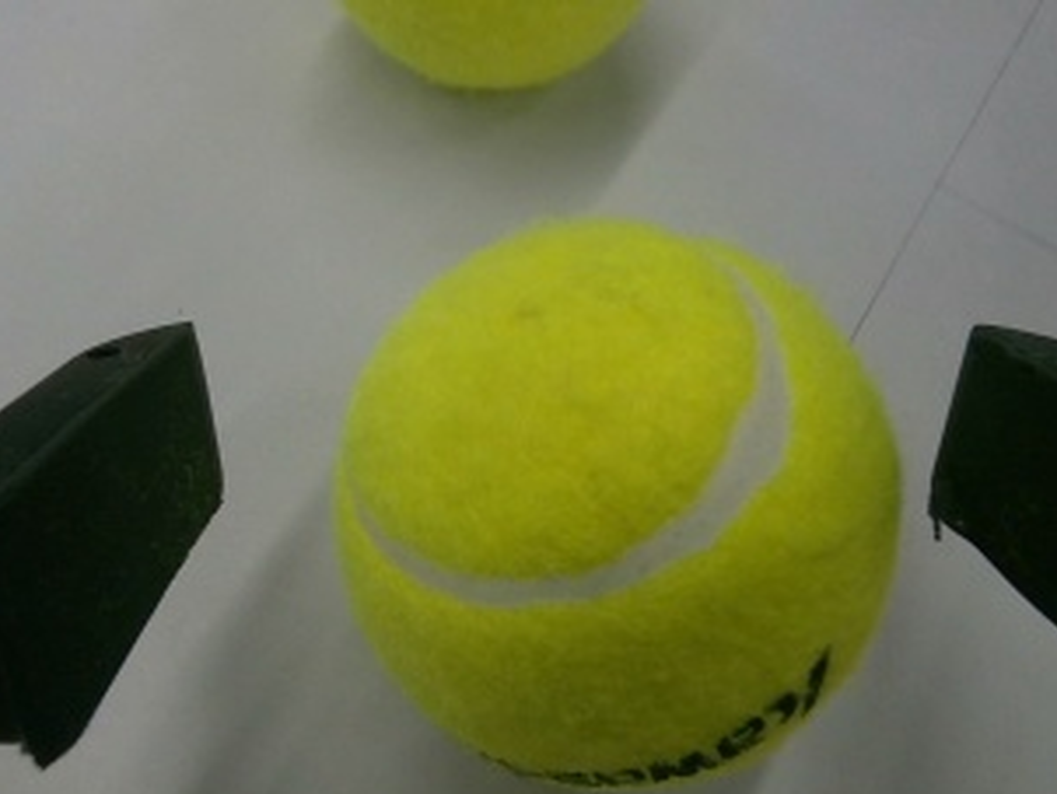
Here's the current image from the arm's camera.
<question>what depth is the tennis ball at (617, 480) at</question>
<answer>Approximately 6.4 centimetres.</answer>
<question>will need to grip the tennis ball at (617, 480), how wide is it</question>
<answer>Approximately 5.3 centimetres.</answer>
